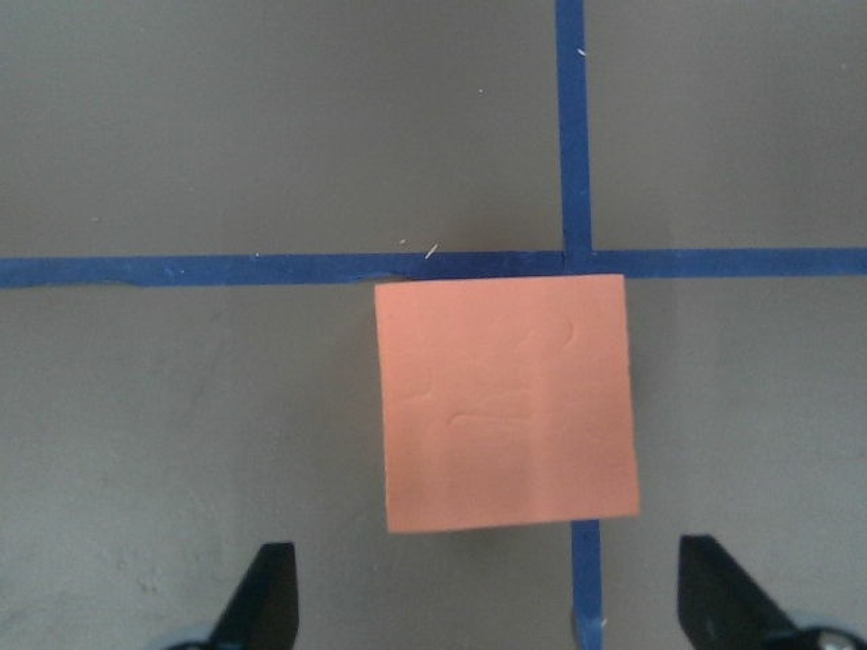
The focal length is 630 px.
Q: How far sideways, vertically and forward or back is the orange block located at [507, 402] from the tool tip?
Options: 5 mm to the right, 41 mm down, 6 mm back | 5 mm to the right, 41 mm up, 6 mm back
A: 5 mm to the right, 41 mm up, 6 mm back
